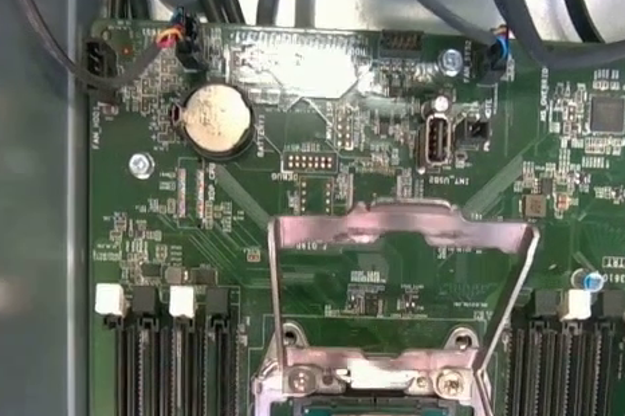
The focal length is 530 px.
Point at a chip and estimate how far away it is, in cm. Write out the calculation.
Pixel: (608, 109)
Edges: (608, 97), (608, 132)
Apparent span = 132 - 97 = 35 px
Real span: about 1.1 cm
Distance = focal length * real span / apparent span = 530 * 1.1 / 35 = 16.7 cm
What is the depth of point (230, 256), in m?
0.17
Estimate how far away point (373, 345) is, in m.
0.17
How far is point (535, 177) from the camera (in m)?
0.17
